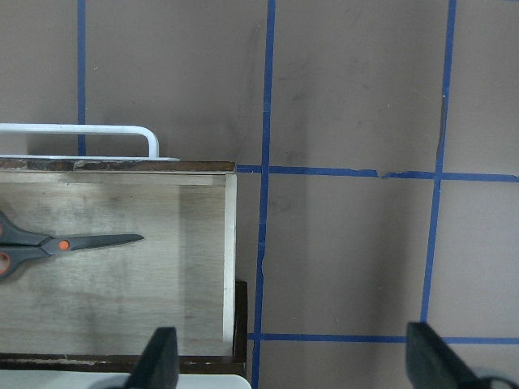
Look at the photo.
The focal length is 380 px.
Prompt: If the hand keeps moving straight where it points, how far until the fingertips are level with the handle at (6, 127)?
A: 20.4 centimeters B: 9.6 centimeters C: 4.5 centimeters D: 43.5 centimeters
Response: A

Prompt: The handle at (6, 127): how far above or below the gripper axis, as the wrist camera sees it?
A: 10.2 centimeters up B: 10.2 centimeters down
Response: A

Prompt: Would you say the handle at (6, 127) is left or right of the gripper?
A: left B: right
Response: A

Prompt: Estimate the camera's range to the scissors at (22, 246).
A: 64.1 centimeters B: 38.6 centimeters
Response: B

Prompt: How far is the scissors at (22, 246) displaced sideways from the gripper fingers?
A: 26.0 centimeters to the right B: 26.0 centimeters to the left
Response: B

